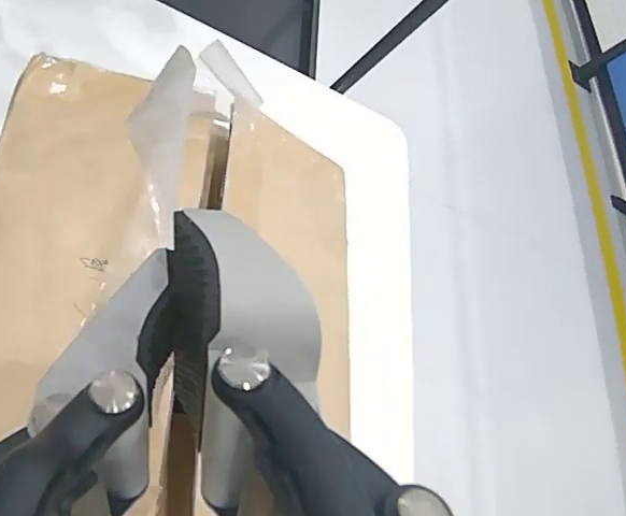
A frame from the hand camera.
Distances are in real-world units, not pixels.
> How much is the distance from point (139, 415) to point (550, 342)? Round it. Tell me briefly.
Estimated: 7 feet.
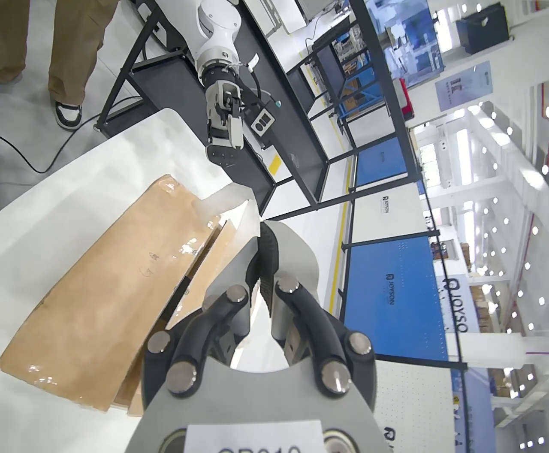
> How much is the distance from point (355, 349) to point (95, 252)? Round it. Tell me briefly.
Estimated: 1 foot.
